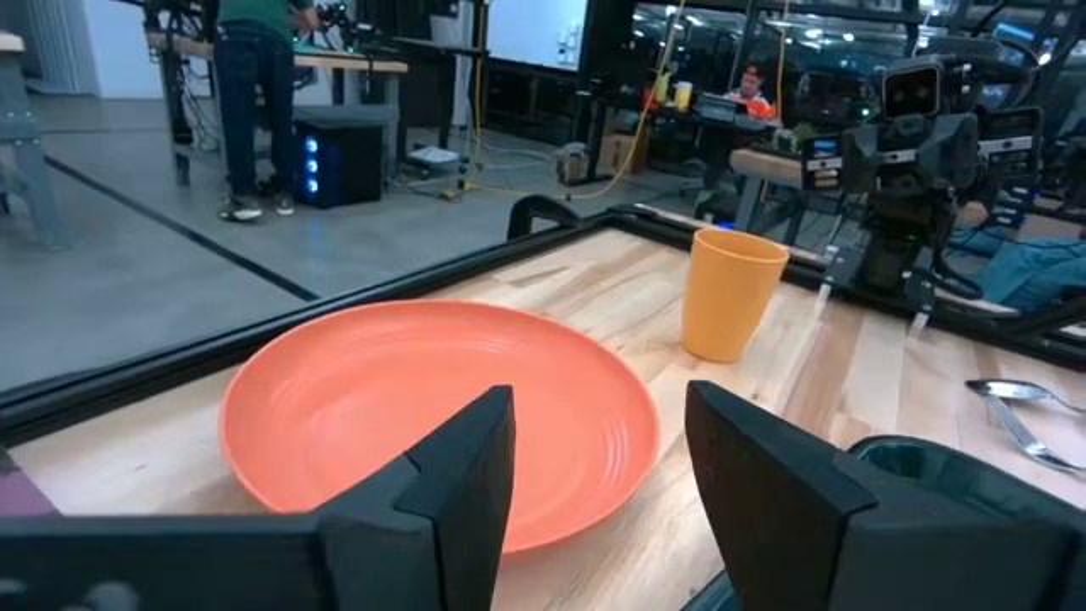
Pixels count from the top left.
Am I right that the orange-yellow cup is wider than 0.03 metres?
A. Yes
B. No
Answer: A
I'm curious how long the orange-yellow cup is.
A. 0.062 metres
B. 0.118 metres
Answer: B
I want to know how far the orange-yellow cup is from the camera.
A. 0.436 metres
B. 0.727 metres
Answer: A
